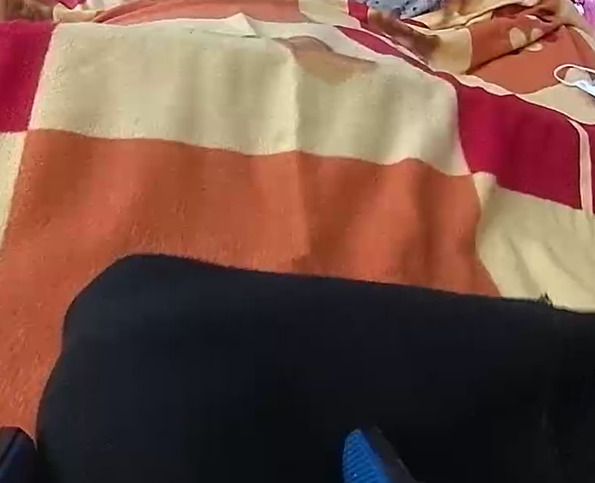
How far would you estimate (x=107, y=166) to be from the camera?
0.747ft

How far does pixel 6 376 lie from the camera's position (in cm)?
15.3

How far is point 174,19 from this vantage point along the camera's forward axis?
1.627 ft

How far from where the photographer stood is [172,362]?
110 millimetres

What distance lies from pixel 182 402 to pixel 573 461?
0.378ft

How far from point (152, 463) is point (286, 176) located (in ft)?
0.58

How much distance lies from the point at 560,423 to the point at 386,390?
2.45 inches

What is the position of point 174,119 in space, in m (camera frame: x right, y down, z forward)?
(-0.059, -0.061, 0.251)

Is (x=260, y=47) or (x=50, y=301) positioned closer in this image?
(x=50, y=301)

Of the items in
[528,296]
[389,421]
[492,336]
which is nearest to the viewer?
[389,421]

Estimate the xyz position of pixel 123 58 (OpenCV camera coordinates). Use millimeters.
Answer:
(-86, -98, 255)

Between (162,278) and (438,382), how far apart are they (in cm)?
7.5

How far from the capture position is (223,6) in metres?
0.54

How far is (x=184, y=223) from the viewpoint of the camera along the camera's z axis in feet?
0.74

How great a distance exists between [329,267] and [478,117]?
6.35 inches

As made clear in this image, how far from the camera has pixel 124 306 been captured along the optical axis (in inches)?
4.79

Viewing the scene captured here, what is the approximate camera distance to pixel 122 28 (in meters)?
0.27

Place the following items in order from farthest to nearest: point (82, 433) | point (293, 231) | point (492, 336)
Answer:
point (293, 231)
point (492, 336)
point (82, 433)

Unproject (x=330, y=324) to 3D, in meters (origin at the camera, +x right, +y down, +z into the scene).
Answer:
(0.008, 0.020, 0.128)

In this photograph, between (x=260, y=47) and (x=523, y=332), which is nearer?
(x=523, y=332)

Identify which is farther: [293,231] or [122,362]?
[293,231]

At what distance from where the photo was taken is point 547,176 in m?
0.34

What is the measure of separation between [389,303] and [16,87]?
20.9 cm
